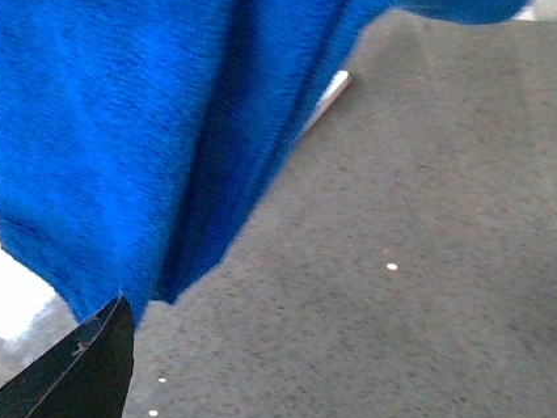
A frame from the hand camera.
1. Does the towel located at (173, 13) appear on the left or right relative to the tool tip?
Left
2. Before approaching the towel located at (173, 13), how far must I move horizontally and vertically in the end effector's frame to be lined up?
4.1 cm left, then 4.1 cm up
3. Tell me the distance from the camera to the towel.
14.0 cm
